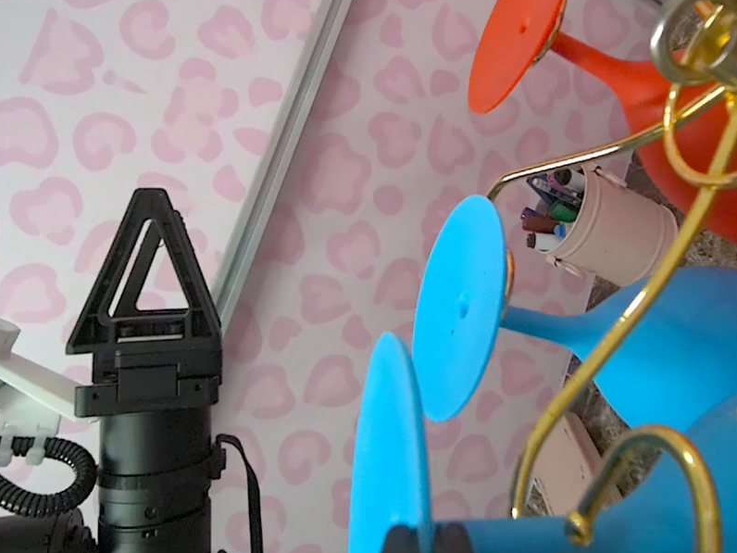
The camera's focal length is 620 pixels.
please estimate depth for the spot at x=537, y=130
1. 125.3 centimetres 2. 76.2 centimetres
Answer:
2
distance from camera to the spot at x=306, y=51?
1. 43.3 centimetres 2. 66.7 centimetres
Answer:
2
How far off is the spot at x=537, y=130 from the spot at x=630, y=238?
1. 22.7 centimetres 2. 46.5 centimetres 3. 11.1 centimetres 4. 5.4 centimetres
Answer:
1
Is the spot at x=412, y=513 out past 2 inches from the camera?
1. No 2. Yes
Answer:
2
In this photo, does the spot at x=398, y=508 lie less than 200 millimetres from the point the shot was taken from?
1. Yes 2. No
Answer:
1
